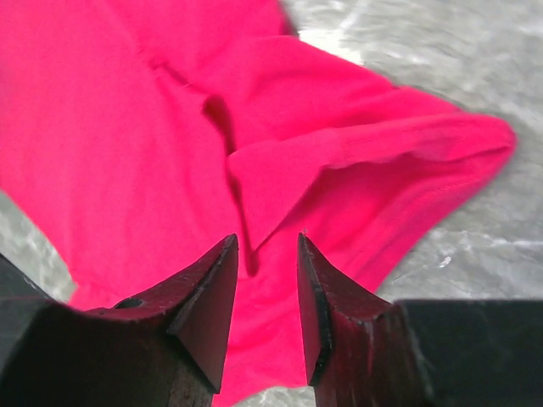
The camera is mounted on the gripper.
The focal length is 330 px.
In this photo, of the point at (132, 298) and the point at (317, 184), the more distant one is the point at (317, 184).
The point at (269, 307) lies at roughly 26.1 cm from the camera.
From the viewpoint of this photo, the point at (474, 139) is 17.3 cm away.
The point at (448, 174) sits 18.3 cm from the camera.
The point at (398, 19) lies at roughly 19.5 cm from the camera.
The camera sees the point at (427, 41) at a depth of 19.1 cm.
